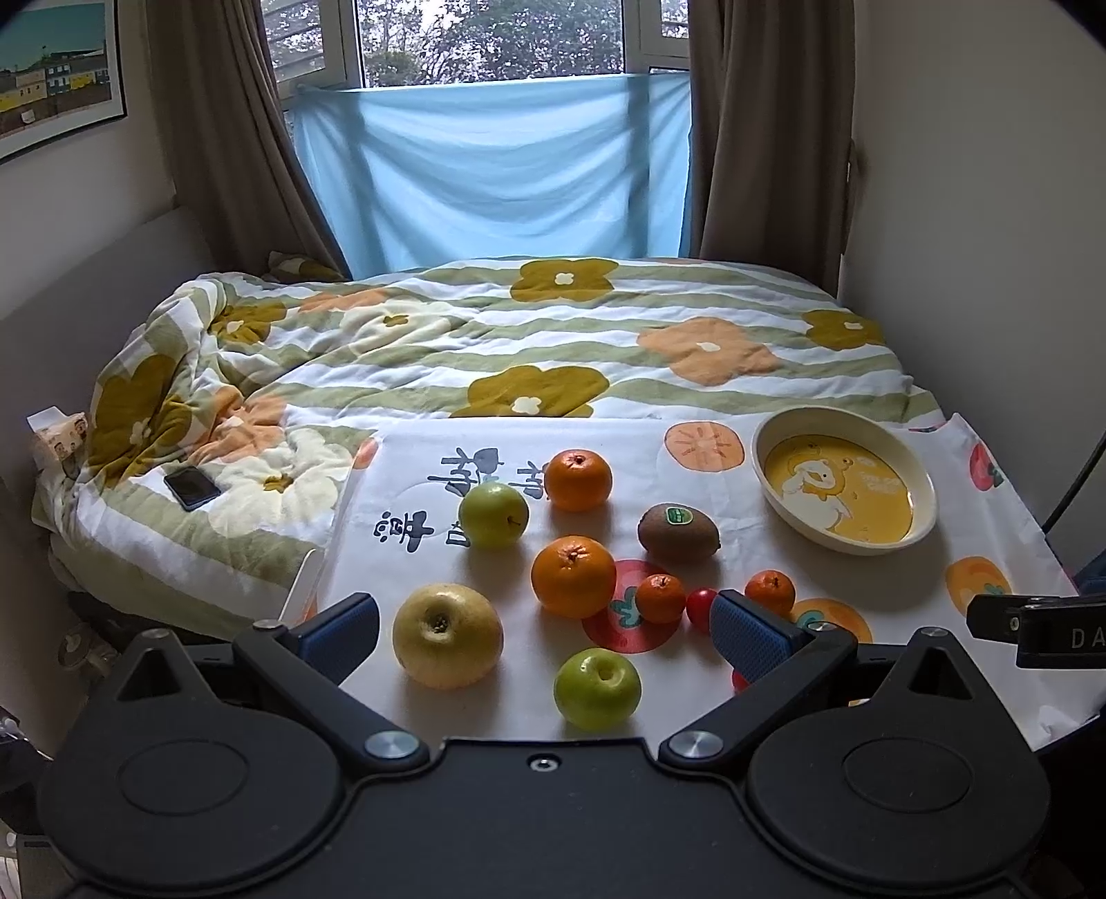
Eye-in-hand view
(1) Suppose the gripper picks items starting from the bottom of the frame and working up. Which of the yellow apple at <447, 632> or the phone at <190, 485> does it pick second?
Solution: The phone.
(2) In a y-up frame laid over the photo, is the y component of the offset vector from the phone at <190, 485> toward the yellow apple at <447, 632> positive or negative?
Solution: Negative.
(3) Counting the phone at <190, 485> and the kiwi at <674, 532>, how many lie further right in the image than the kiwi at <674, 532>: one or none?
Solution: None.
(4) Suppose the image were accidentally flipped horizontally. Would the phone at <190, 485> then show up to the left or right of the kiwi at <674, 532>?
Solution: Right.
